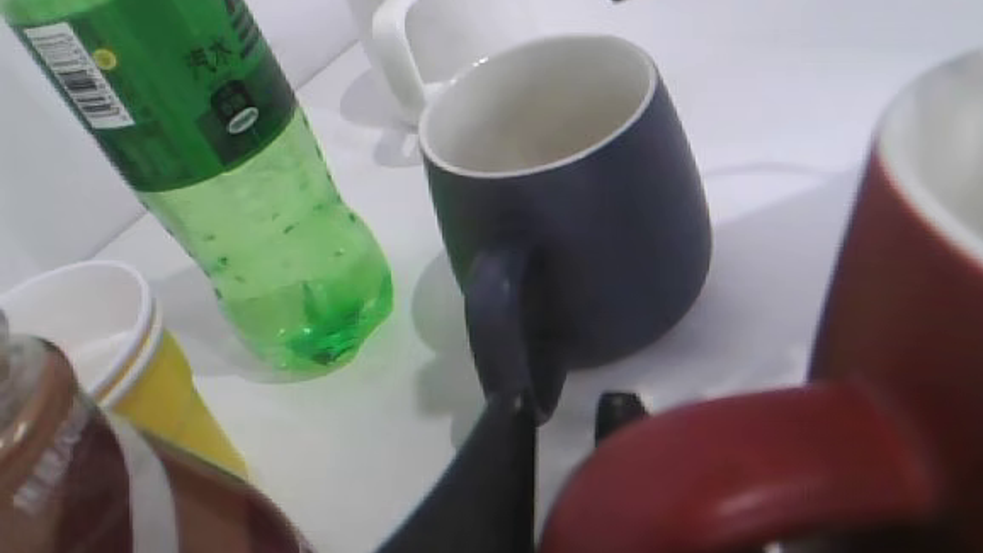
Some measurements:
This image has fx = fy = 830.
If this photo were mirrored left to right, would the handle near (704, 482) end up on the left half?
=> yes
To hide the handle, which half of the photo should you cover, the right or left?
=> right
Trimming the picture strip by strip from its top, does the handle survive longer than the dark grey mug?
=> yes
